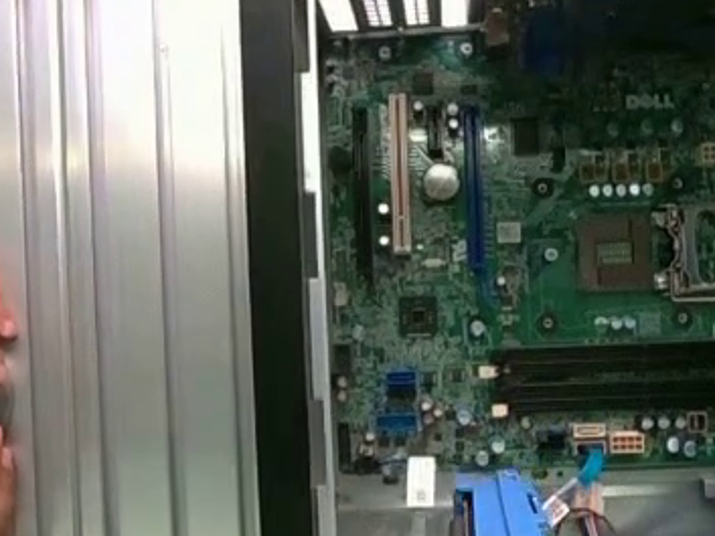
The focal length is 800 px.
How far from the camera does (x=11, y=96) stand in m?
0.501

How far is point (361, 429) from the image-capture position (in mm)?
438

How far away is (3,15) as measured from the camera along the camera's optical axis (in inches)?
19.91

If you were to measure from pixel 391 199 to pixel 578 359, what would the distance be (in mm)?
134

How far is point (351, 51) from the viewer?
1.506 ft

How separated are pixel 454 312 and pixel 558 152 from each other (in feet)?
0.340

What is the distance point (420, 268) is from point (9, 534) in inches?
10.99

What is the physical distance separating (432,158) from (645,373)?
16.5cm

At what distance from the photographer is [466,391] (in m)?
0.433

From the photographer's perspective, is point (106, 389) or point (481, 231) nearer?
point (481, 231)

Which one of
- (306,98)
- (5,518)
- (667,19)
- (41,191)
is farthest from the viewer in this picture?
(41,191)

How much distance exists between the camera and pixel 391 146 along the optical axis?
0.440 m

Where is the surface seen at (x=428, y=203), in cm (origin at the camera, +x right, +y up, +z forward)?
(4.0, 3.5, 44.5)

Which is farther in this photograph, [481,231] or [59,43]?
[59,43]

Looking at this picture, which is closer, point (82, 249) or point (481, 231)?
point (481, 231)

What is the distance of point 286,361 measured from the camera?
0.958ft

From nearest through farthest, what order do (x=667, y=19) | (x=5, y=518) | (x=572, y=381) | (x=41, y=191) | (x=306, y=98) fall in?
(x=306, y=98)
(x=667, y=19)
(x=572, y=381)
(x=5, y=518)
(x=41, y=191)

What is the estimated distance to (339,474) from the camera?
0.438 m

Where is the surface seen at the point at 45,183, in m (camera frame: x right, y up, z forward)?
(-0.179, 0.048, 0.494)

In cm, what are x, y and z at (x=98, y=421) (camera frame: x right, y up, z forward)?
(-14.9, -9.0, 47.8)

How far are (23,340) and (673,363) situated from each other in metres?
0.371

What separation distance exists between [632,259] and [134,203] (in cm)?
28.6

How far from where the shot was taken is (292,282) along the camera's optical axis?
294 millimetres
